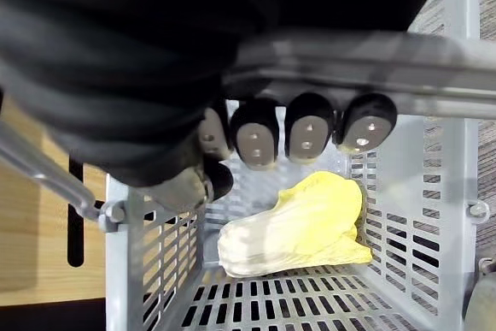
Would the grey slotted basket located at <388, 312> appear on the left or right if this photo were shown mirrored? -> left
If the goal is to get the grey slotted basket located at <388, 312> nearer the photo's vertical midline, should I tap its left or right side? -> right
